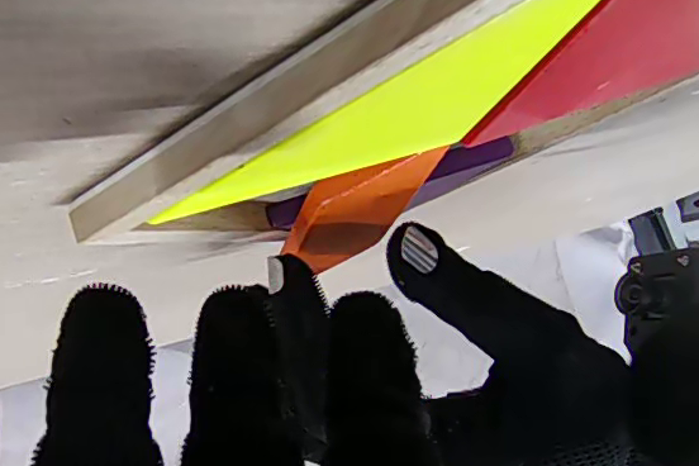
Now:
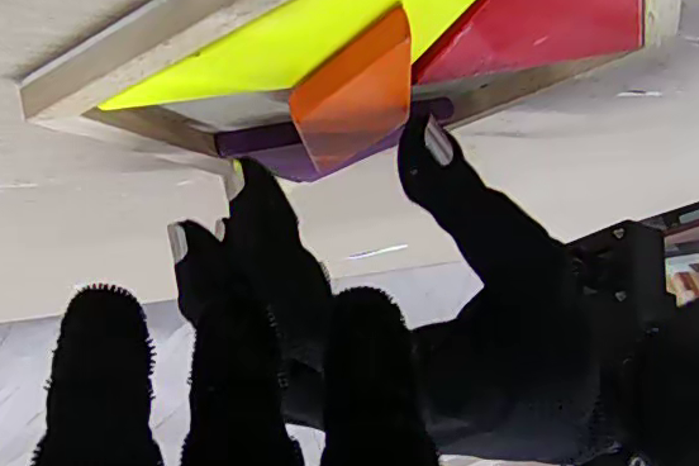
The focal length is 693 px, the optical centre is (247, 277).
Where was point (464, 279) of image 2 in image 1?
[529, 261]
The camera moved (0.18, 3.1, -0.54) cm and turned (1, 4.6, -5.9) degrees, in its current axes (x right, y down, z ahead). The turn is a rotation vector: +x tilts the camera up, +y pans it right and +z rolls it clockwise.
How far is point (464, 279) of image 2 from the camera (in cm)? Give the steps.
Same point in image 1: (529, 261)
Lens distortion: small
Corrected for the turn = (529, 261) rotated by (-1, -4.6, 5.9) degrees = (466, 299)
Disparity in y = 299 − 279 = 20 px
Pixels from centre = 299 − 277 = 22 px
Depth = (focal length × move down − pixels from centre × move ahead) ÷ disparity = (693 × 3.1 − 22 × (-0.54)) ÷ 20 = (2148.3 − (-11.88)) ÷ 20 = 2160.18 ÷ 20 = 108.0 cm
